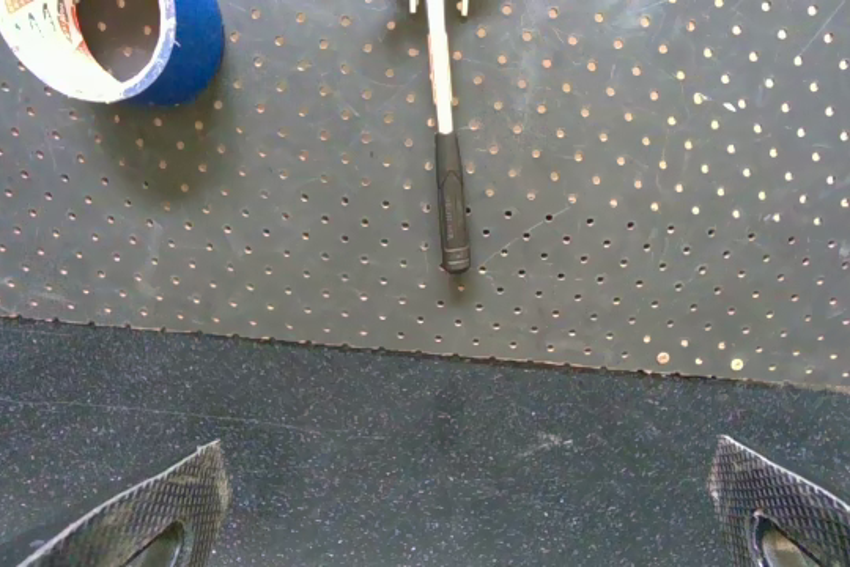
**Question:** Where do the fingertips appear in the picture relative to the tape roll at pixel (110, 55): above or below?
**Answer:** In the picture, the fingertips are below the tape roll at pixel (110, 55).

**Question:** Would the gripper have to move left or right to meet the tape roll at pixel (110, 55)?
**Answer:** Left, that's it.

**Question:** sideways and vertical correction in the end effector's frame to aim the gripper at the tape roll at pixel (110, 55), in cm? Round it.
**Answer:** The gripper should go 21 cm left and 5 cm up.

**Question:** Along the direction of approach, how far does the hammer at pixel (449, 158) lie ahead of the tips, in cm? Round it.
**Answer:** 24 cm along the approach axis.

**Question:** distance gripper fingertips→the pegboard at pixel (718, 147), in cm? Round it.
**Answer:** Close to 28 cm.

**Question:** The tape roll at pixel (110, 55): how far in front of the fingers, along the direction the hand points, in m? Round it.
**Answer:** Approximately 0.25 m.

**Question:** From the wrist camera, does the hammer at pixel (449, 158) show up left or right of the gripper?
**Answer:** Confirmed: left.

